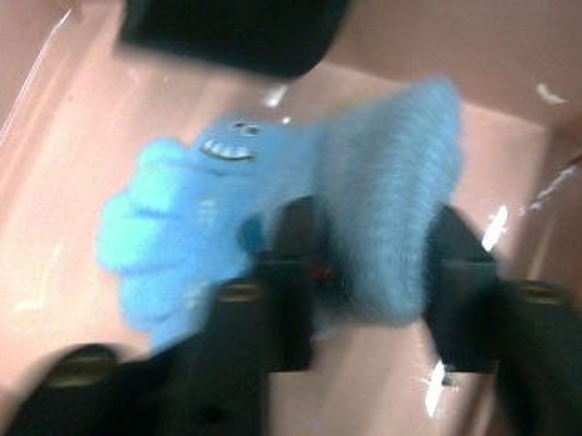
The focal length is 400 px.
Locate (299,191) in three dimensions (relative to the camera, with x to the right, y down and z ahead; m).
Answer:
(0.003, -0.007, 0.110)

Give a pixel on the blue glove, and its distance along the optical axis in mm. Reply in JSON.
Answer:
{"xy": [381, 198], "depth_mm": 85}

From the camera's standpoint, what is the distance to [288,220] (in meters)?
0.093

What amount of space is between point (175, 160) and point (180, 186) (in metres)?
0.012

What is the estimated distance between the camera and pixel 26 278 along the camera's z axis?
0.180 m

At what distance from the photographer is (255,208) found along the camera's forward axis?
120mm

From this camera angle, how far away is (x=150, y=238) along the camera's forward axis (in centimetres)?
13.5

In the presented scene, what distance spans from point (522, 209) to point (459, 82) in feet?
0.181

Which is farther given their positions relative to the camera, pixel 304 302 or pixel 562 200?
pixel 562 200

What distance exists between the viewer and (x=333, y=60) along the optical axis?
0.544ft

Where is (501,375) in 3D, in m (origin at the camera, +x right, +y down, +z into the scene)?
(0.036, 0.027, 0.064)

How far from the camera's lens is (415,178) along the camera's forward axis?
8.7 centimetres

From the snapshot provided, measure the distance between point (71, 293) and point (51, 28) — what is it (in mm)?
124

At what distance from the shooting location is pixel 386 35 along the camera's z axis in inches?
5.59

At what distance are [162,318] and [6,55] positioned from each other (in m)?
0.143

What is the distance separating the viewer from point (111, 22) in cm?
19.4

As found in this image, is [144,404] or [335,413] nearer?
[144,404]

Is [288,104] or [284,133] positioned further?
[288,104]
